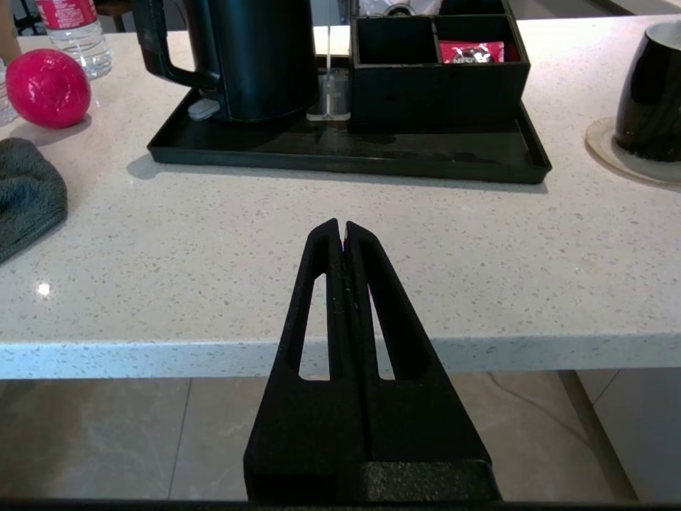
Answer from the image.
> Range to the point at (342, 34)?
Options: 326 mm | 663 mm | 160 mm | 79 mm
663 mm
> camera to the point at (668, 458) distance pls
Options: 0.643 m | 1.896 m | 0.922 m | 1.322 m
0.922 m
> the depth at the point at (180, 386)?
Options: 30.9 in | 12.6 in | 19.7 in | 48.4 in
48.4 in
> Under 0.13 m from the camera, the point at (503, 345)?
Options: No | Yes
No
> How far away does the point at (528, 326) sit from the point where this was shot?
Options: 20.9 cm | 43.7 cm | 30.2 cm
30.2 cm
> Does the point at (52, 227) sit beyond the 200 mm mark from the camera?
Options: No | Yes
Yes
